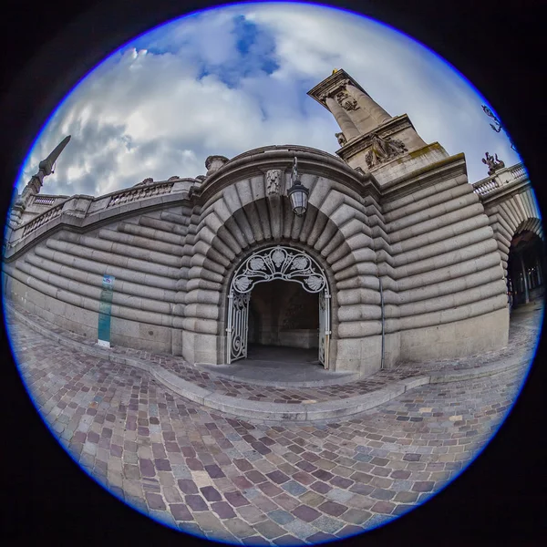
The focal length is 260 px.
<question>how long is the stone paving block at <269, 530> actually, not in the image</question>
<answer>0.18 m</answer>
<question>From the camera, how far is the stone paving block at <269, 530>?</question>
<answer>1.38 m</answer>
